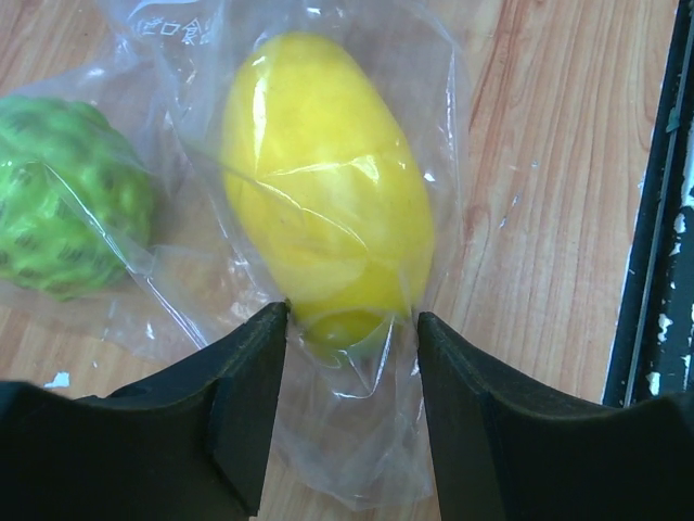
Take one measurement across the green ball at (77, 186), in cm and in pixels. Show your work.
Physical span ~ 7.7 cm
Opposite edges: (77, 102), (77, 295)
Span in pixels = 295 - 102 = 193 px
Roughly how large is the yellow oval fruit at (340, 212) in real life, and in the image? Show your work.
Physical span ~ 10.4 cm
Opposite edges: (251, 55), (401, 318)
Span in pixels = sqrt((401 - 251)**2 + (318 - 55)**2) = 303 px
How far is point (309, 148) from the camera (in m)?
0.131
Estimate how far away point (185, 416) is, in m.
0.061
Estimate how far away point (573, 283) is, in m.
0.156
